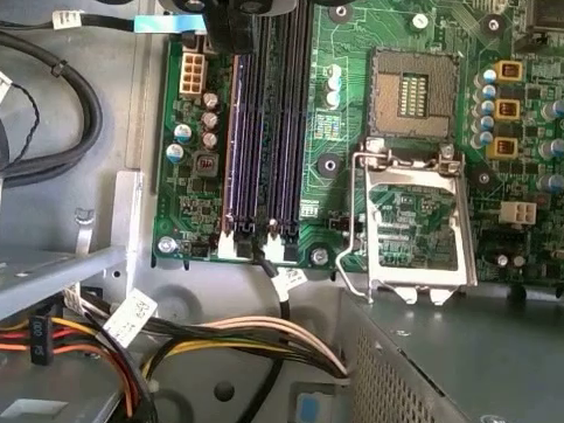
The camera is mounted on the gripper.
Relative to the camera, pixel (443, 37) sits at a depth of 22 centimetres.
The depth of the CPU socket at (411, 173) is 22 centimetres.
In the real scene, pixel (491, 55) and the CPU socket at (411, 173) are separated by 7 centimetres, point to point.
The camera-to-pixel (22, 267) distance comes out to 17 centimetres.
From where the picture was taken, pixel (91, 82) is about 23 centimetres away.
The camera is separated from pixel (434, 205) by 22 centimetres.
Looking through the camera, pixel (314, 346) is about 21 centimetres away.
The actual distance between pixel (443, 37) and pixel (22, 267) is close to 21 centimetres.
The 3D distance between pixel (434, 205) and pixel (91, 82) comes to 18 centimetres.
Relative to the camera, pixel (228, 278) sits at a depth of 23 centimetres.
